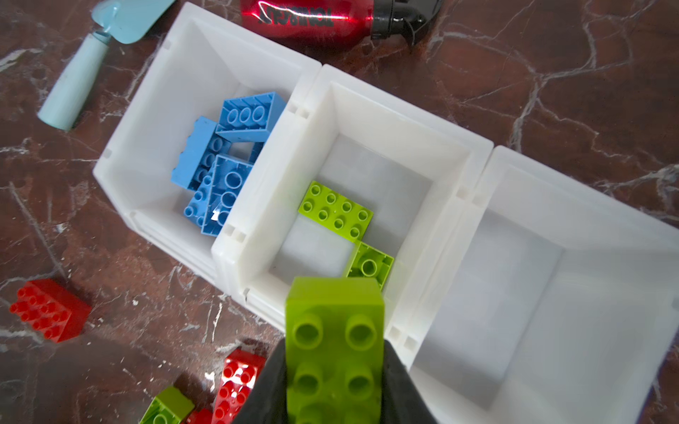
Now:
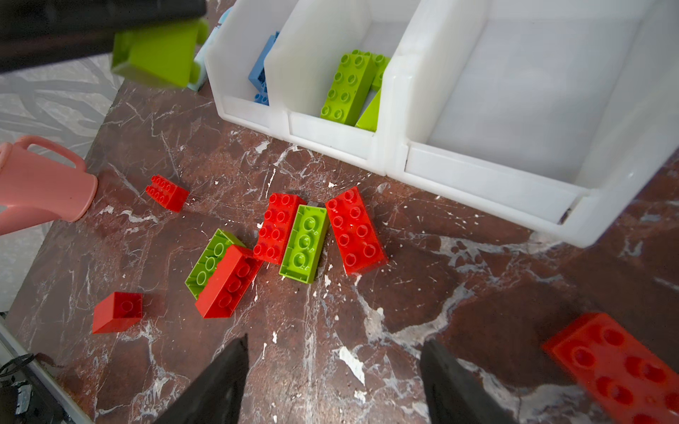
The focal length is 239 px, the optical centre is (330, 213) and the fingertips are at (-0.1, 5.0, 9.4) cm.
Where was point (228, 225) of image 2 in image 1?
[163, 369]
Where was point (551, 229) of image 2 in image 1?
out of view
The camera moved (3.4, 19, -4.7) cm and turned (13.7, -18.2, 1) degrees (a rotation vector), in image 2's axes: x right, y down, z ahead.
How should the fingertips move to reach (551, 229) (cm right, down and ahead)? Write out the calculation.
In image 1: out of view, so can't triangulate
Depth by eye ≈ 13.0 cm
Right of the camera = (x − centre x) × depth ÷ focal length = (551 − 330) × 13.0 ÷ 239 = 12.0 cm
Down from the camera = (y − centre y) × depth ÷ focal length = (229 − 213) × 13.0 ÷ 239 = 0.9 cm
Offset = (right, down, depth) − fingertips = (12.0, 0.9, 13.0) − (-0.1, 5.0, 9.4) = (12.1, -4.1, 3.6) cm
Between the fingers? no
